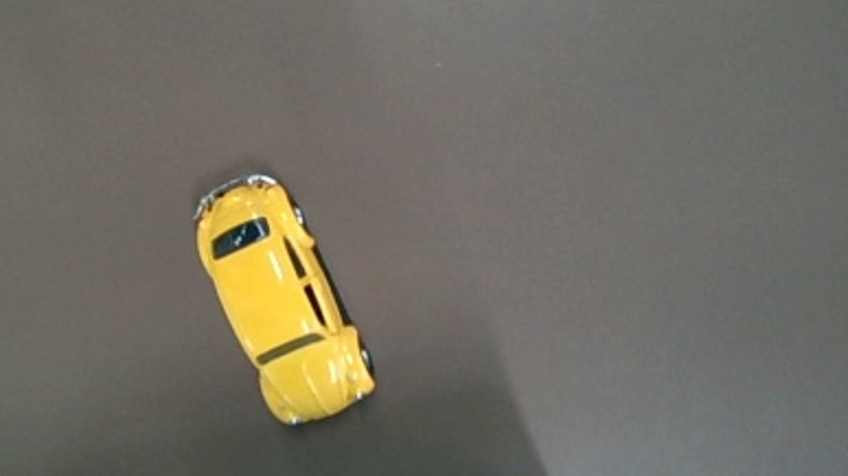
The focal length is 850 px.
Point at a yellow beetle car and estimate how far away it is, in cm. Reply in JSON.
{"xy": [261, 257], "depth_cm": 34.8}
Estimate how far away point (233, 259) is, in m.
0.350
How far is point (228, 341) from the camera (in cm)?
39.0
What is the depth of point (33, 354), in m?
0.402
